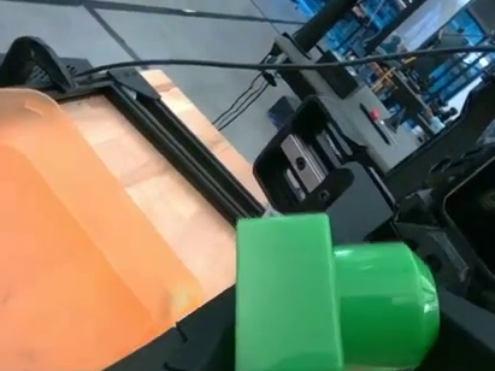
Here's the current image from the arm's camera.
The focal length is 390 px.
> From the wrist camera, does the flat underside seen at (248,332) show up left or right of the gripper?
left
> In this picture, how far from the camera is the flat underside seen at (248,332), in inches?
2.7
